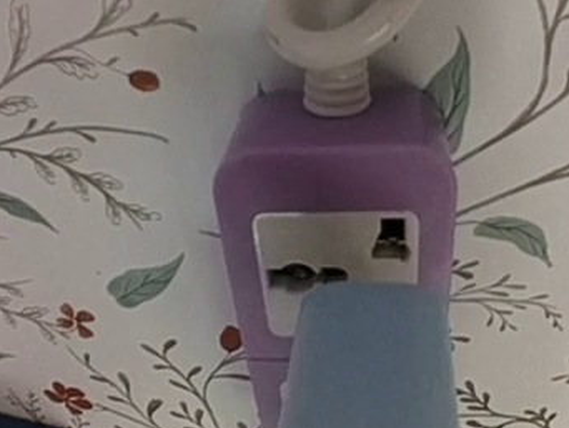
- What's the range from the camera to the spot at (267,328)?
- About 127 millimetres
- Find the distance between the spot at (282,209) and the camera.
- About 112 millimetres
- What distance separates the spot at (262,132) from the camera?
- About 113 millimetres
